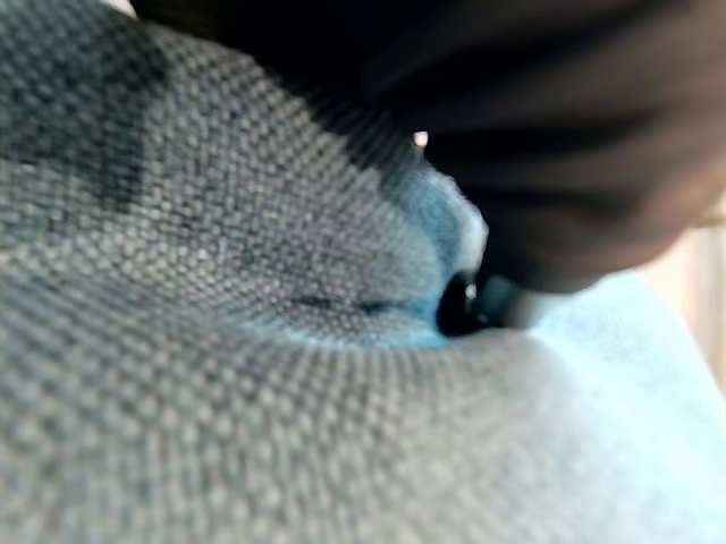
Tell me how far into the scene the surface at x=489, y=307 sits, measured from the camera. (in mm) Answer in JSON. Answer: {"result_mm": 88}
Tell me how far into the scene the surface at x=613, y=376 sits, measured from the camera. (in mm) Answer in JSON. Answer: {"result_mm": 104}
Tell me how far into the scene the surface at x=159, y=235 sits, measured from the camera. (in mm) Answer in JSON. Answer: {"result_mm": 66}
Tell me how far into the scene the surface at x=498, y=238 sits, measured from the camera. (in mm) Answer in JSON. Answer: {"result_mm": 67}
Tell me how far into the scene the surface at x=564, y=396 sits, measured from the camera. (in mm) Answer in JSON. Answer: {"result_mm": 80}
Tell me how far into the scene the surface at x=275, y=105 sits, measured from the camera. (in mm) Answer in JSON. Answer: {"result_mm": 71}
